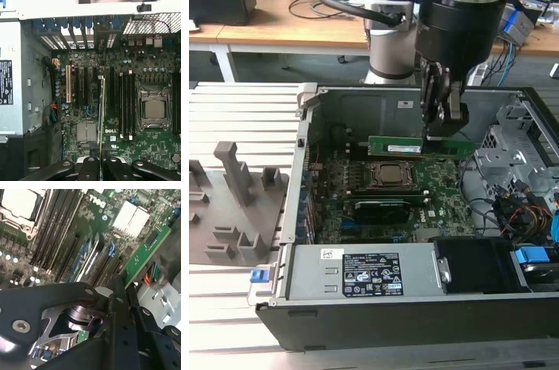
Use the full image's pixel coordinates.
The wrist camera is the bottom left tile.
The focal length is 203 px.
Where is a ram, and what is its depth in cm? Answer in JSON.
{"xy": [144, 254], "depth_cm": 15.4}
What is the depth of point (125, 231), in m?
0.319
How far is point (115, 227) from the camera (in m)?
0.315
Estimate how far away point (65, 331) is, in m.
0.109
